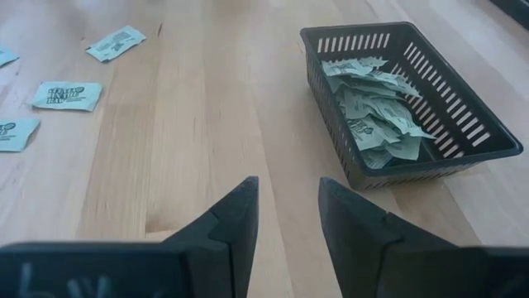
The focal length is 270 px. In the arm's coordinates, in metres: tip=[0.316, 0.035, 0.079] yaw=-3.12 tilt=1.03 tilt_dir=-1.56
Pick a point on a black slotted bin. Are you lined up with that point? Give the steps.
Black slotted bin: pixel (452, 115)
Going straight down, the gripper lands at: (279, 259)
Error right in the picture ≈ 0.143 m
Error up in the picture ≈ 0.101 m
Picture right, in the arm's axes = (cos(yaw), sin(yaw)) = (cos(-3.12), sin(-3.12)) = (-1.000, -0.022)
Picture up, in the arm's axes = (-sin(yaw), cos(yaw)) = (0.022, -1.000)
Move = error right × picture right + error up × picture up = 0.143 × (-1.000, -0.022) + 0.101 × (0.022, -1.000) = (-0.141, -0.104) m
Goal = tip + move = (0.316, 0.035) + (-0.141, -0.104) = (0.175, -0.069) m
Distance to move = √((-0.141)² + (-0.104)²) = 0.175 m
Lined up (within 0.02 m)? 0.175 ≥ 0.02, so no
